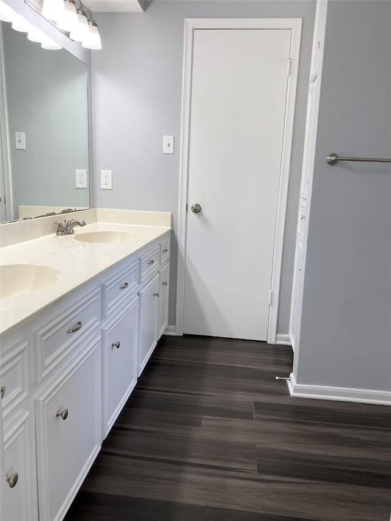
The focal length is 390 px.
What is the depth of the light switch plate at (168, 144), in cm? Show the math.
Edge pixels: (168, 135), (168, 154)
Physical size ≈ 13.0 cm
Apparent size = 154 - 135 = 19 px
Distance = focal length * physical size / apparent size = 390 * 13.0 / 19 = 266.8 cm
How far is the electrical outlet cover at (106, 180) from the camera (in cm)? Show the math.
Edge pixels: (106, 170), (106, 190)
Physical size ≈ 14.1 cm
Apparent size = 190 - 170 = 20 px
Distance = focal length * physical size / apparent size = 390 * 14.1 / 20 = 274.9 cm
